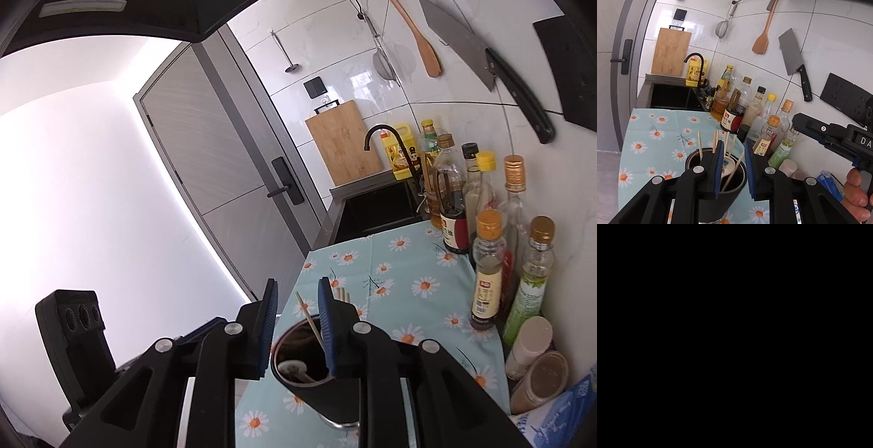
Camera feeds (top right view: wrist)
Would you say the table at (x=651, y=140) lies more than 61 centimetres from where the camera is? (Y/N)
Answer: N
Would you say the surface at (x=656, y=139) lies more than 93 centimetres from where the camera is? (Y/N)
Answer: N
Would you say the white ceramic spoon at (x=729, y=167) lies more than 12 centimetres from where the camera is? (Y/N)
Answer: Y
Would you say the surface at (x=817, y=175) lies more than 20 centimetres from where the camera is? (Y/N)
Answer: Y
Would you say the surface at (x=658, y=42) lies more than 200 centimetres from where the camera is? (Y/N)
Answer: N
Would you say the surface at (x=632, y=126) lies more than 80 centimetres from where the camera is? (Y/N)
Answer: N
